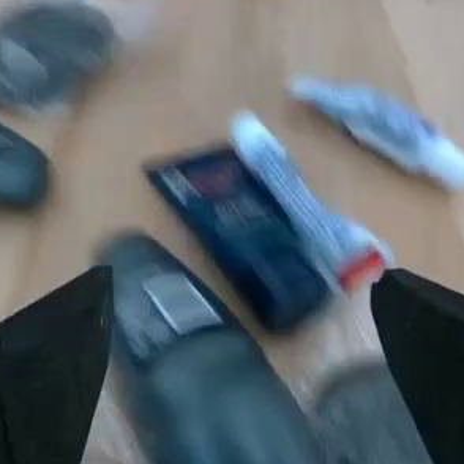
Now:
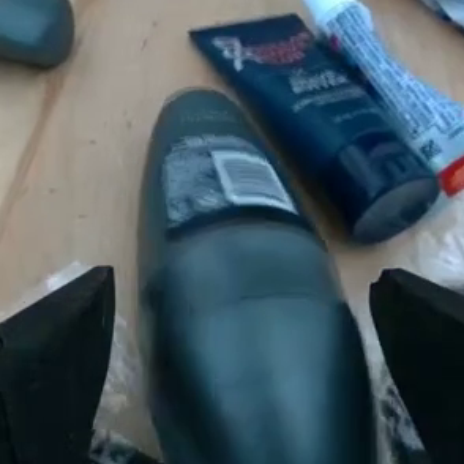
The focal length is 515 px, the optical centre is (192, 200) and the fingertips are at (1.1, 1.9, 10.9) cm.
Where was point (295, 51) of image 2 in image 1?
[225, 180]
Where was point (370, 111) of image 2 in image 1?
[276, 232]
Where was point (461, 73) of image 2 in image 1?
[364, 181]
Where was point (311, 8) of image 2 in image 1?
[237, 143]
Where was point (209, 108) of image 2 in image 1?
[146, 250]
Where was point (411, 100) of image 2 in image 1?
[310, 219]
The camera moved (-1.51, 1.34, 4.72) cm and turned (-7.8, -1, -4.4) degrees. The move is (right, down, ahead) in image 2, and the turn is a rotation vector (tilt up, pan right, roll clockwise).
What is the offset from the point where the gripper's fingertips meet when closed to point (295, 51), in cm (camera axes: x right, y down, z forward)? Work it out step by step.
Match in image 1: (225, 180)
Lens distortion: small
Corrected for the turn = (225, 180) rotated by (7.8, 1, 4.4) degrees = (239, 112)
Shift in y = 112 - 51 = 61 px
Pixels from centre = 112 - 200 = -88 px
Depth = (focal length · move down - pixels from centre · move ahead) / shift = (515 · 1.34 - (-88) · 4.72) / 61 = (690.1 - (-415.36)) / 61 = 1105.46 / 61 = 18.1 cm
Right of the camera = (x - centre x) · depth / focal length = (295 - 192) · 18.1 / 515 = 3.6 cm
Down from the camera = (y - centre y) · depth / focal length = (51 - 200) · 18.1 / 515 = -5.2 cm
Offset = (right, down, depth) - fingertips = (3.6, -5.2, 18.1) - (1.1, 1.9, 10.9) = (2.5, -7.1, 7.2) cm
Would closing now pinch that exact spot? no
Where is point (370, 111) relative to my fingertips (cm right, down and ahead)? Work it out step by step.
Match in image 1: (276, 232)
Lens distortion: small
Corrected for the turn = (276, 232) rotated by (7.8, 1, 4.4) degrees = (285, 169)
Shift in x = 285 - 370 = -85 px
Pixels from centre = 285 - 192 = 93 px
Depth = (focal length · move right - pixels from centre · move ahead) / shift = (515 · (-1.51) - 93 · 4.72) / (-85) = (-777.65 - 438.96) / (-85) = -1216.61 / (-85) = 14.3 cm
Right of the camera = (x - centre x) · depth / focal length = (370 - 192) · 14.3 / 515 = 4.9 cm
Down from the camera = (y - centre y) · depth / focal length = (111 - 200) · 14.3 / 515 = -2.5 cm
Offset = (right, down, depth) - fingertips = (4.9, -2.5, 14.3) - (1.1, 1.9, 10.9) = (3.8, -4.4, 3.4) cm
Would closing now pinch that exact spot? no
